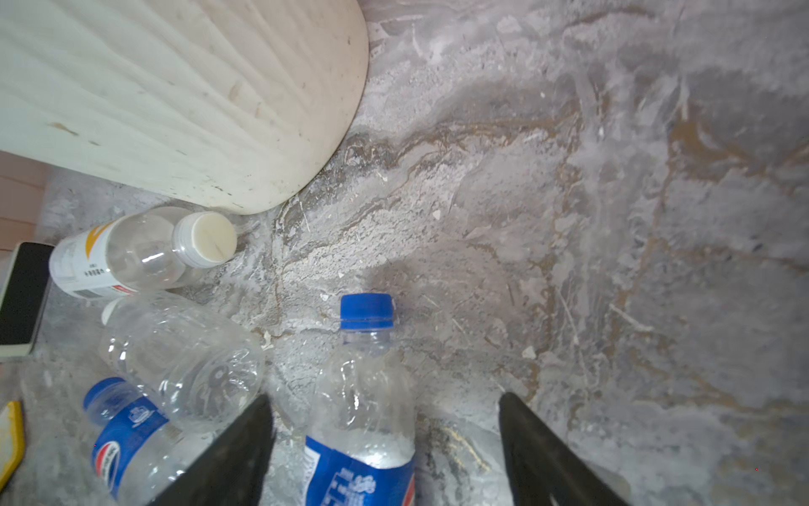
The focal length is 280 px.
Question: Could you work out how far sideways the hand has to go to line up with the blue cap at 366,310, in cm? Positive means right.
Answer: -0.8

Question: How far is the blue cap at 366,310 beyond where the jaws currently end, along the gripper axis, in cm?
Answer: 6.1

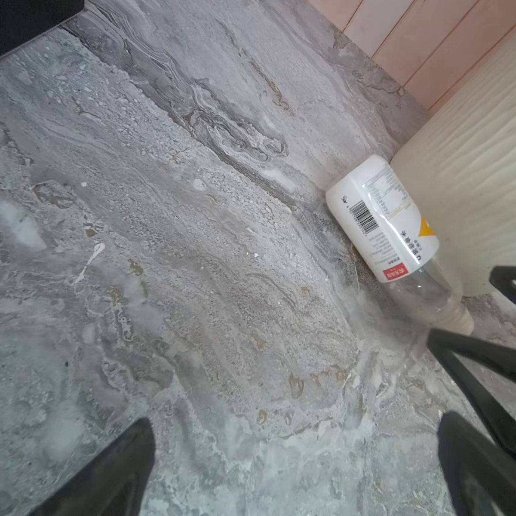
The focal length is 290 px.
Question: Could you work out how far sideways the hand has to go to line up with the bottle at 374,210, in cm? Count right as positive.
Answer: 6.9

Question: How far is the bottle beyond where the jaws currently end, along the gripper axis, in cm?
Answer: 17.5

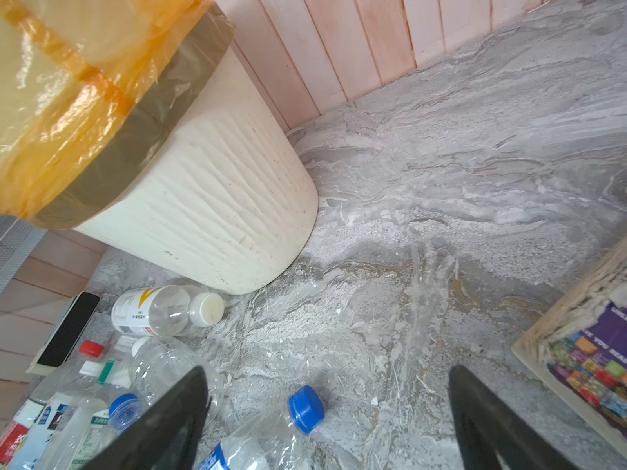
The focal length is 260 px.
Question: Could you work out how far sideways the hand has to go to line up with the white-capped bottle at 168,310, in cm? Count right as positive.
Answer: -20.3

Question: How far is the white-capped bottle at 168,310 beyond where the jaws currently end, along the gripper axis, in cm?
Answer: 20.4

